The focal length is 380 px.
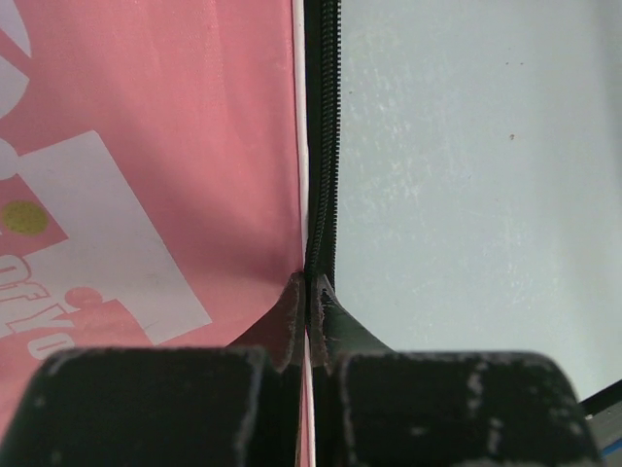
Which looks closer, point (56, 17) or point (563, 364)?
point (56, 17)

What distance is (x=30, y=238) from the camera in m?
0.133

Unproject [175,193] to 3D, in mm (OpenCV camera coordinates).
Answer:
(-51, -16, 138)

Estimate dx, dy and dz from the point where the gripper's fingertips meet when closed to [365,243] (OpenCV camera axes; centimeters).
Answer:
(2.6, -1.4, 2.7)

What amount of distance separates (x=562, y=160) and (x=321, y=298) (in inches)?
6.06

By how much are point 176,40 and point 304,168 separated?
59 millimetres

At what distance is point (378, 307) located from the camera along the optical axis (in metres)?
0.194

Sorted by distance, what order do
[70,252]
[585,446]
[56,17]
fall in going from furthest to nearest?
[70,252] → [56,17] → [585,446]

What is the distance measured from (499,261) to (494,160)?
0.059 m

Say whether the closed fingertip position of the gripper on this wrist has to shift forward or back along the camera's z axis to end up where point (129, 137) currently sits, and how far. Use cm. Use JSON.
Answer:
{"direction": "back", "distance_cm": 2.2}

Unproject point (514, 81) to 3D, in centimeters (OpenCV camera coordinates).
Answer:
(8.7, -6.7, 16.3)

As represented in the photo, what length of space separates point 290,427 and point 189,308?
0.368 ft

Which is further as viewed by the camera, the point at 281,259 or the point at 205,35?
the point at 281,259

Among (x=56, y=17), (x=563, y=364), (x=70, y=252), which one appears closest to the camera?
(x=56, y=17)

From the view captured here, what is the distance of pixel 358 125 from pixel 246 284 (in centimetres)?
8.0

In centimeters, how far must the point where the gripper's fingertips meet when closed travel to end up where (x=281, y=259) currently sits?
1.6

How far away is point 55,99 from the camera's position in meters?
0.117

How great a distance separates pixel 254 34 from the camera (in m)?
0.123

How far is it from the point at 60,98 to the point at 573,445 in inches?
5.73

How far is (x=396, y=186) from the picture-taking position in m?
0.168

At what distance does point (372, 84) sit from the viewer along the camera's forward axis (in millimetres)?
147

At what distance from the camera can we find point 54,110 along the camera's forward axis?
0.388 feet

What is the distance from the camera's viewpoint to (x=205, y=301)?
0.161 meters

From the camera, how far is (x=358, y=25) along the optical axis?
13.7cm

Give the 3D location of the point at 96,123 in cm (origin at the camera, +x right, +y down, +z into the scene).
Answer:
(-7.1, -3.7, 12.3)

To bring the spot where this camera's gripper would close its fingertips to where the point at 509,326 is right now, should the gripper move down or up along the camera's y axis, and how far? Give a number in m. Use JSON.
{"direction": "down", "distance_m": 0.037}

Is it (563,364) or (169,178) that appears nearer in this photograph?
(169,178)
